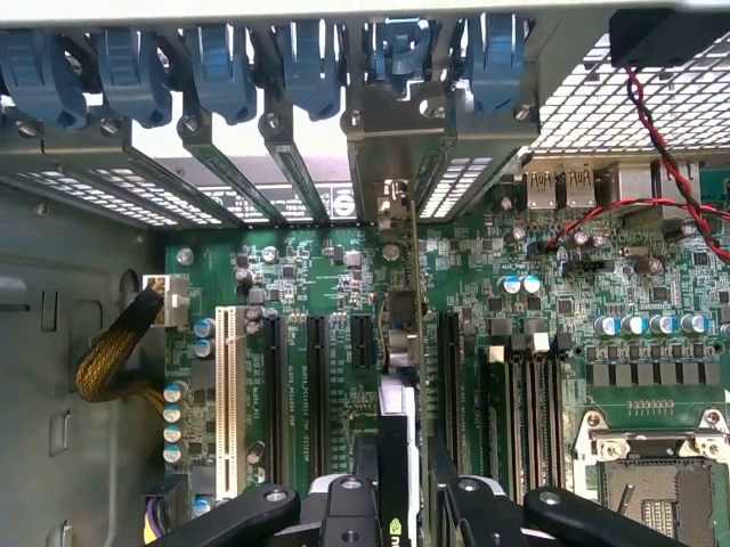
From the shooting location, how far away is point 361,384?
214 mm

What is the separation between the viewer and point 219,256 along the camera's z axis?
0.218 metres

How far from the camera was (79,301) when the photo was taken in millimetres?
167

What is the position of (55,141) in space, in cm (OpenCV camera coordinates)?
(-7.7, -3.4, 11.0)

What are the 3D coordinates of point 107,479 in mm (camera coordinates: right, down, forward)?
(-104, 81, 180)

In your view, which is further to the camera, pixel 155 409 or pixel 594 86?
pixel 155 409

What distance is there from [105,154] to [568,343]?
188 millimetres

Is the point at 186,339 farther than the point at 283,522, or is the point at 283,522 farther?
the point at 186,339

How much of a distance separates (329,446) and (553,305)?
4.97 inches

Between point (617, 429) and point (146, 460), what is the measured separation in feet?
0.729

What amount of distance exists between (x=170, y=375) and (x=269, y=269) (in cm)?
6.9

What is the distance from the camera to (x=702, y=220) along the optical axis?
0.111 metres

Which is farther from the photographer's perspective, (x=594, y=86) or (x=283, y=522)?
(x=594, y=86)

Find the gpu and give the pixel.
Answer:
(398, 343)

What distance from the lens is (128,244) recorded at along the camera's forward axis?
0.660ft

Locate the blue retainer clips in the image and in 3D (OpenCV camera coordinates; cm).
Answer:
[218, 68], at (-3.1, -4.5, 9.6)

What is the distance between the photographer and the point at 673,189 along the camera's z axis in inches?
7.44

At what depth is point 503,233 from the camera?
8.56 inches

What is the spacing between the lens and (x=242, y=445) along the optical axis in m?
0.206
